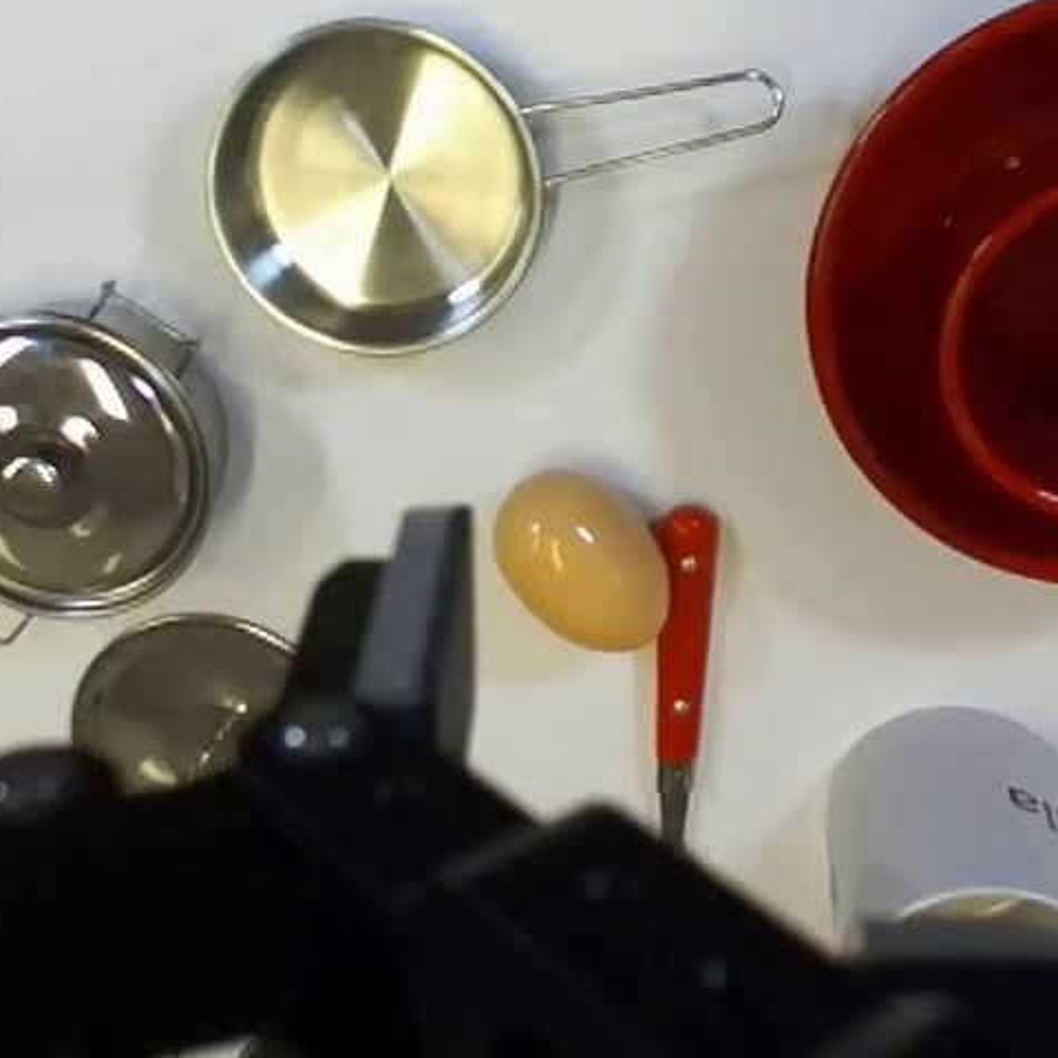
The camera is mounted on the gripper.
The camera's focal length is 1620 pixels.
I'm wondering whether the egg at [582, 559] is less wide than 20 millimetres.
No
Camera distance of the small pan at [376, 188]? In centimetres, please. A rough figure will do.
About 48 centimetres from the camera.
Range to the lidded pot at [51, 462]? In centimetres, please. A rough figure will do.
About 49 centimetres.
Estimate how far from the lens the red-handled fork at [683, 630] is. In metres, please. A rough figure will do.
Somewhere near 0.52 metres.
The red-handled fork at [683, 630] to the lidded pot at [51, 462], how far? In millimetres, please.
roughly 202 millimetres
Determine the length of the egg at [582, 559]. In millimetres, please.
62 millimetres end to end.
